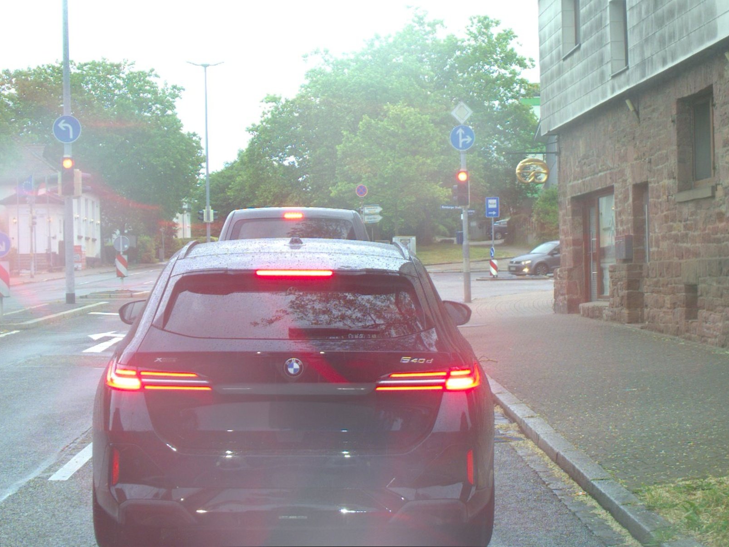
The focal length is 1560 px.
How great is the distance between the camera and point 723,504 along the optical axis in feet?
26.4

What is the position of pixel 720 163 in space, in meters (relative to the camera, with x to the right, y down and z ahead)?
(4.52, -1.39, 19.89)

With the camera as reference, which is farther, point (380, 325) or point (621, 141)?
point (621, 141)

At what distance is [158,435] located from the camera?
666 centimetres

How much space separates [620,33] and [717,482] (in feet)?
48.4

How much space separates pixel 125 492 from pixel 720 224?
537 inches

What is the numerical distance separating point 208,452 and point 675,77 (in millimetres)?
15358

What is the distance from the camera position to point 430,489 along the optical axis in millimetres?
6612

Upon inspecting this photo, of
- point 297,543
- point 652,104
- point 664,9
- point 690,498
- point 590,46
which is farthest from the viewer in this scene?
point 590,46

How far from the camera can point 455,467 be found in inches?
261

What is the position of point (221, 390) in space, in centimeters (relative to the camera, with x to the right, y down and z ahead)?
(-60, 49, 661)

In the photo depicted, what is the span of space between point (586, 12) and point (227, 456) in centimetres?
2093

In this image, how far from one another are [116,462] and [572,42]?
21268mm

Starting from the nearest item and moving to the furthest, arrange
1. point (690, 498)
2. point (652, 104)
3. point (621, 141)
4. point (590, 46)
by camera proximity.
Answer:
point (690, 498)
point (652, 104)
point (621, 141)
point (590, 46)

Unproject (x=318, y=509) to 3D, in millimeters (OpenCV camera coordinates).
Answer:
(-193, 987, 6568)

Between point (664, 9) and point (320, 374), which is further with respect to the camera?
point (664, 9)

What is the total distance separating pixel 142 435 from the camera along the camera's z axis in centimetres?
661

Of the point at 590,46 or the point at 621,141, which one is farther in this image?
the point at 590,46

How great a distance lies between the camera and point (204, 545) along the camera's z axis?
21.8ft

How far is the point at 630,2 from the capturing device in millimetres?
22796

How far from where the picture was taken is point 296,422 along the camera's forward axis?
21.6 feet

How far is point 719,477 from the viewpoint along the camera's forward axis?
9.06m

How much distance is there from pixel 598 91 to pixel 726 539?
1805 centimetres
